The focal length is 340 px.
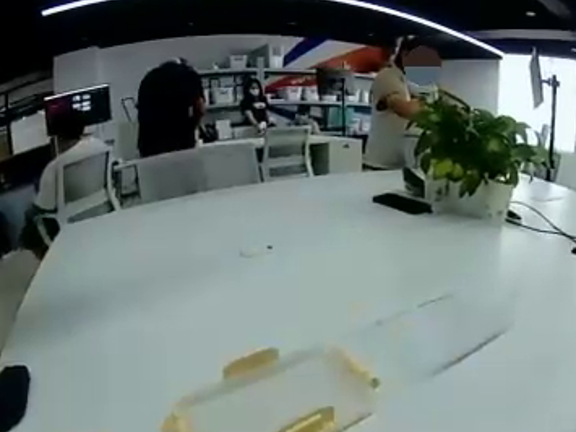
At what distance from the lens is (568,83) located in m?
3.80

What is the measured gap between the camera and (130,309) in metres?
0.46

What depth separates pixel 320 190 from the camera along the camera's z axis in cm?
109.8

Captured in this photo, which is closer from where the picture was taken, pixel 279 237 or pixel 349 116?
pixel 279 237

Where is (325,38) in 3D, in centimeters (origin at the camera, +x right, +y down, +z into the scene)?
(61.8, -343.9, 592.4)

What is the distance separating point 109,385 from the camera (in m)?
0.30

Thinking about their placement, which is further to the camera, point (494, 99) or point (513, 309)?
point (494, 99)

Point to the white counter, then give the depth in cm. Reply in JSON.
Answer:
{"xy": [291, 275], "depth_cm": 53.7}

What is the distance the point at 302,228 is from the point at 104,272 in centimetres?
42.4

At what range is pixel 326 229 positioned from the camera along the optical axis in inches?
28.96

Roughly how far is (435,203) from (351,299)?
1.875 ft

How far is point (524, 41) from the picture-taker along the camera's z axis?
4.39 metres

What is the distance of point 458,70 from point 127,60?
6102 mm

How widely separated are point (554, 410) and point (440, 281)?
286mm

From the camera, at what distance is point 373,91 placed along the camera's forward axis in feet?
6.04

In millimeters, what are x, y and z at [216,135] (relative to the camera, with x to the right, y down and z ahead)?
(-1159, -1333, 5436)

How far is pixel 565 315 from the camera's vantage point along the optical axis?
1.238 ft

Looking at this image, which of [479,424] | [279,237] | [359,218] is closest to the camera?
[479,424]
